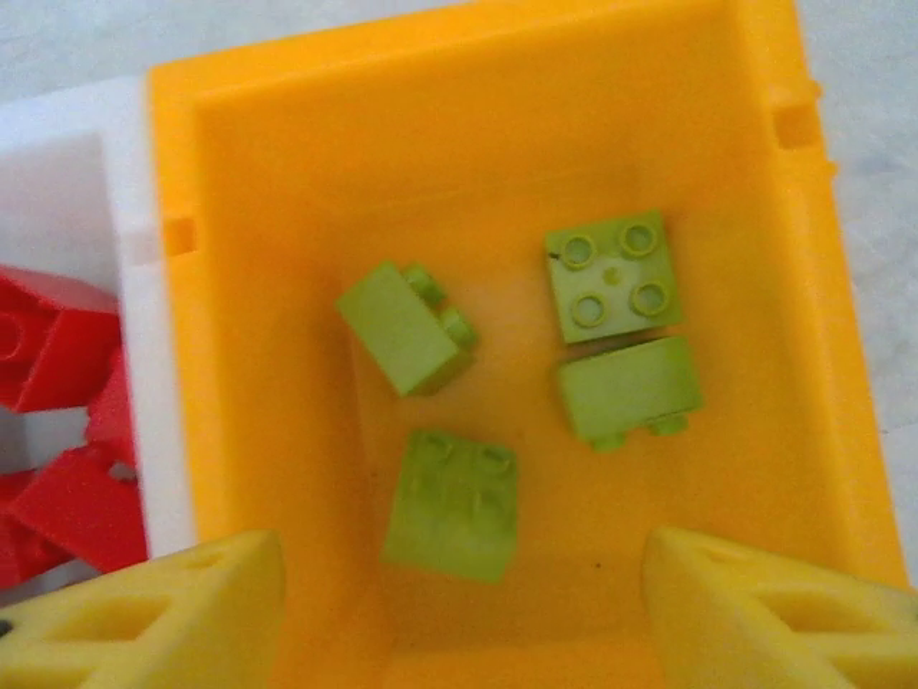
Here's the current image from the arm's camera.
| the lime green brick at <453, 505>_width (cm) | 3 |
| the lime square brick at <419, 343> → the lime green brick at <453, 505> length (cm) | 4 |
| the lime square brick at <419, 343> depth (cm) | 15 |
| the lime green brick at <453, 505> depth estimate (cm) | 15 |
